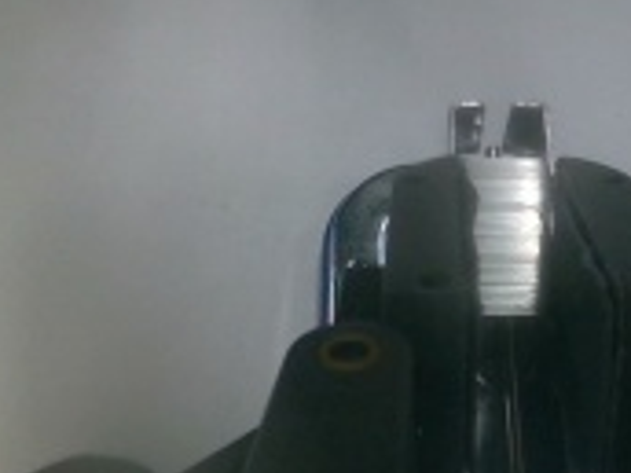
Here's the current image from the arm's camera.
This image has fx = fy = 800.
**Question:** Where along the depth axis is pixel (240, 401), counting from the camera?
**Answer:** It's about 145 millimeters away.

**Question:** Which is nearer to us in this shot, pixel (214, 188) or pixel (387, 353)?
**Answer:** Pixel (387, 353), I think.

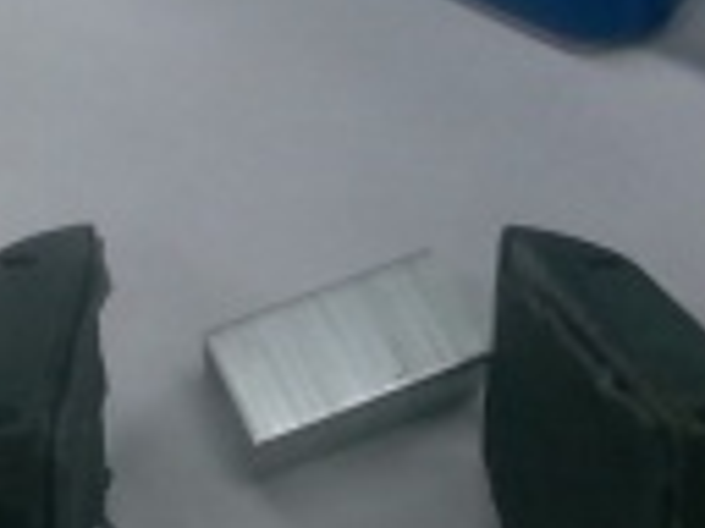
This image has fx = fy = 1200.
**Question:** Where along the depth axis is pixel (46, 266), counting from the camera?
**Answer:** It's about 86 millimeters away.

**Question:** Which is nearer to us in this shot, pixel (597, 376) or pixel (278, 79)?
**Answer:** Pixel (597, 376), I think.

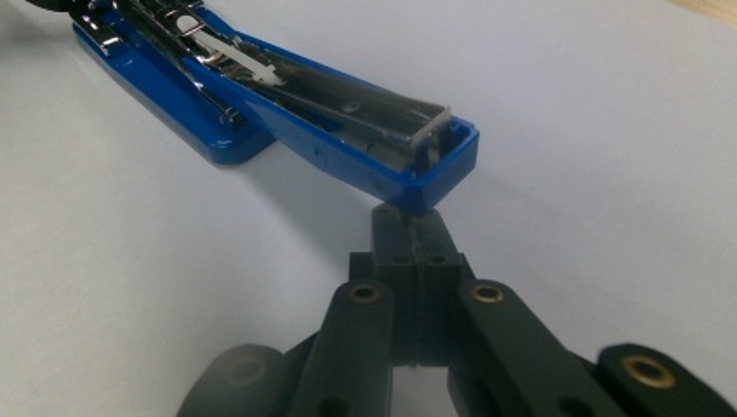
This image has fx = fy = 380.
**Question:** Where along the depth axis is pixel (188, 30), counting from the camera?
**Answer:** It's about 148 millimeters away.

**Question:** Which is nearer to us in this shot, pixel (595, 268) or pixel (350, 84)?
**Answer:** Pixel (350, 84), I think.

